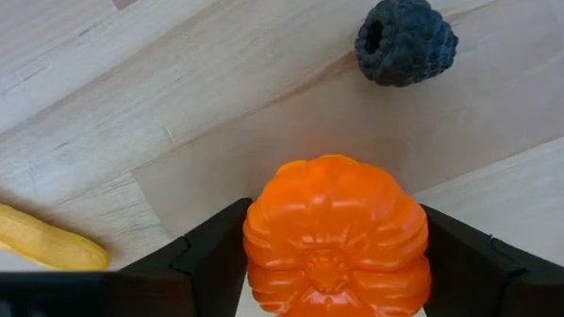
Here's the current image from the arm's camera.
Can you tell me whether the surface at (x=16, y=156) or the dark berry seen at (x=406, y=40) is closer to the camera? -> The dark berry seen at (x=406, y=40) is closest.
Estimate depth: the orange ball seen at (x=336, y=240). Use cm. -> Close to 7.4 cm.
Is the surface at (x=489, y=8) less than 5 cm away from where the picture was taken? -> No.
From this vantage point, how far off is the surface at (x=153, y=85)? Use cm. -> I'd say 9.5 cm.
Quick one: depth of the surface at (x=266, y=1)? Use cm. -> The depth is 8.7 cm.
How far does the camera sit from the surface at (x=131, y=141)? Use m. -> 0.101 m from the camera.
